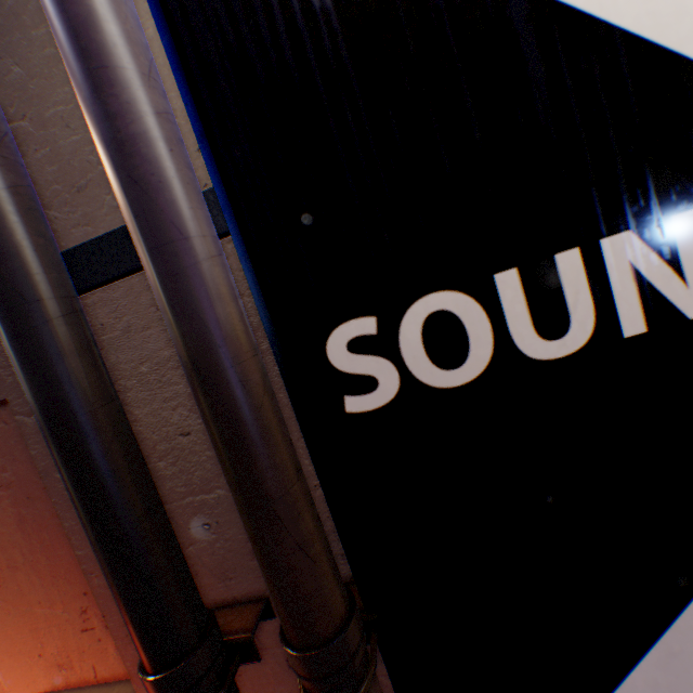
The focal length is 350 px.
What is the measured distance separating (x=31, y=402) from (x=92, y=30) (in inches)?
36.9

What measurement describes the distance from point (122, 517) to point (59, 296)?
66cm

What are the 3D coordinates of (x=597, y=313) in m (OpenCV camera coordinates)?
(0.64, -0.08, 0.89)

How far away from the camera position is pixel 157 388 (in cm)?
131

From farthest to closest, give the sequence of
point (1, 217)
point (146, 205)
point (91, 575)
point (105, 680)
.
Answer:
point (105, 680)
point (91, 575)
point (1, 217)
point (146, 205)

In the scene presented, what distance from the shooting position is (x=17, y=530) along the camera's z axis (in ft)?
6.12

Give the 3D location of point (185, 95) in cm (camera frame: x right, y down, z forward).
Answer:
(-45, -71, 98)

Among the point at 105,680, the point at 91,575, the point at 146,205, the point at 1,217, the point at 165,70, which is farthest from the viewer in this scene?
the point at 105,680

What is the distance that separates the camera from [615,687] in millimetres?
1033

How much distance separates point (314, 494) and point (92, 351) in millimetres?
870

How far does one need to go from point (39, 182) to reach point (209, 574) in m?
1.62

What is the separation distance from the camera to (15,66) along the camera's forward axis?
47.1 inches

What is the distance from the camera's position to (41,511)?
5.99 ft

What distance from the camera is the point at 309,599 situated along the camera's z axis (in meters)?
0.94

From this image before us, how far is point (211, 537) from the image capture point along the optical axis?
138 cm

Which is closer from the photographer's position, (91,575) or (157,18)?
(157,18)

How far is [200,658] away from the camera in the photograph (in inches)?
41.9

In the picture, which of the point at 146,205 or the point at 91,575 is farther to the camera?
the point at 91,575

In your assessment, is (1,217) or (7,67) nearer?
(1,217)

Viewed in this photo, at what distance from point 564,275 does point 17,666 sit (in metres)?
3.40

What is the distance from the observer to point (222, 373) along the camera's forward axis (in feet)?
2.86

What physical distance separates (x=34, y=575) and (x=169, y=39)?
261 centimetres

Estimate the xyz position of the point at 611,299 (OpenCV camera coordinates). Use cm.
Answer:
(67, -12, 88)
